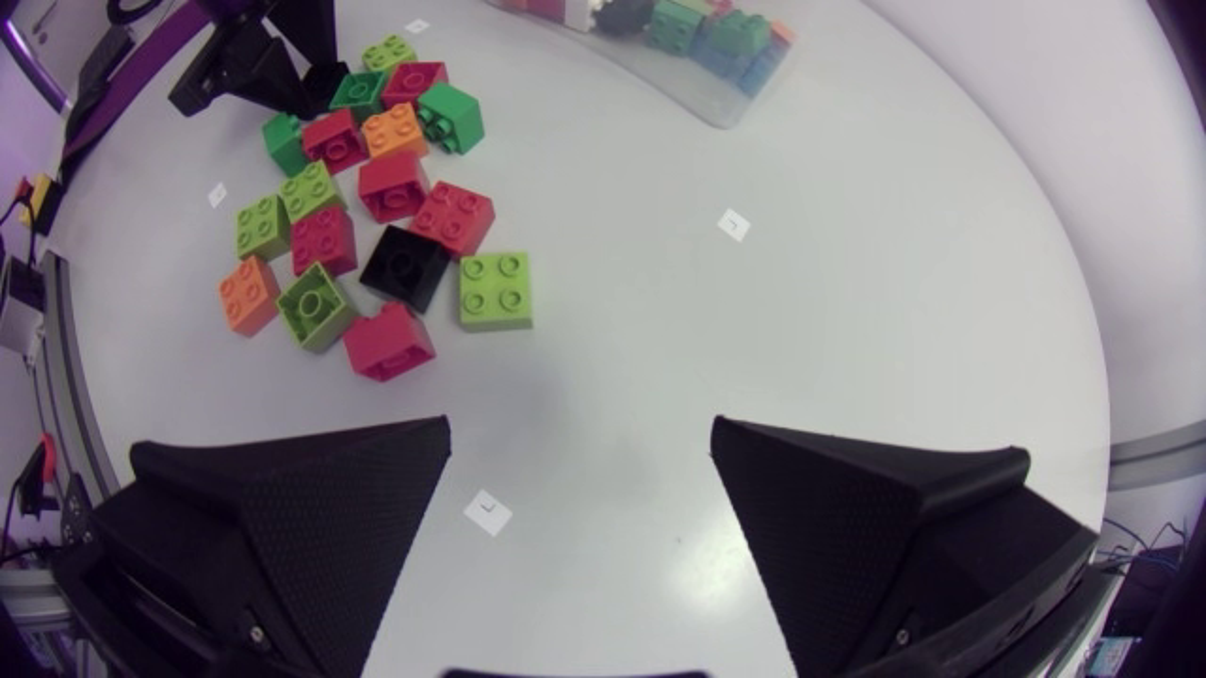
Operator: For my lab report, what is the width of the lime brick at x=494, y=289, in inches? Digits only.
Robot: 1.3
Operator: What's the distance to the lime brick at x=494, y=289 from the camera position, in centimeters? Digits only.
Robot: 18.6
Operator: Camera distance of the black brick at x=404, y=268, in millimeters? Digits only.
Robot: 188
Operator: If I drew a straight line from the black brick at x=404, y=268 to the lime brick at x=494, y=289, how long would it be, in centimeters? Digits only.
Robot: 4.6
